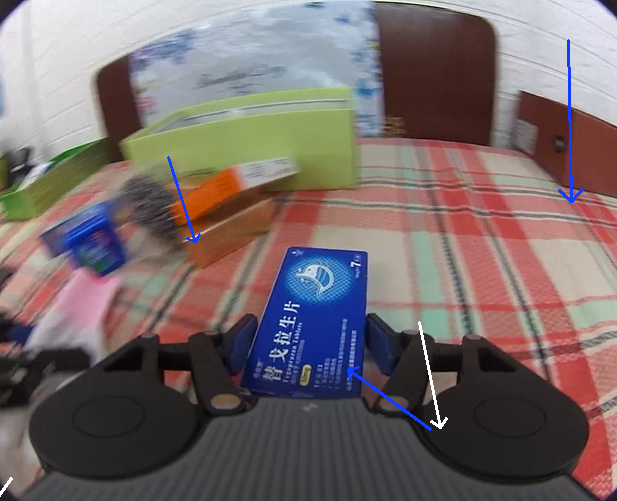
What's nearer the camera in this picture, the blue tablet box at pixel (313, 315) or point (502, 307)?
The blue tablet box at pixel (313, 315).

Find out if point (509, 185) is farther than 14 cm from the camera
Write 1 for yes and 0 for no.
1

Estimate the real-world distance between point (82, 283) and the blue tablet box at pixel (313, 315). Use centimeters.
18.9 cm.

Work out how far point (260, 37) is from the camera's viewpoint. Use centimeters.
37.3 cm.

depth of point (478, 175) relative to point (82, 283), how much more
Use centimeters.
12.6 cm.

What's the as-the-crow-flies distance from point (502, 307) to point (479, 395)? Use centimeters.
13.6 cm.

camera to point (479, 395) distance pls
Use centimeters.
5.3 cm.

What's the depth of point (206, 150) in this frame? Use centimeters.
27.8 cm.

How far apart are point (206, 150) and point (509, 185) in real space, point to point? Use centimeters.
35.3 cm.

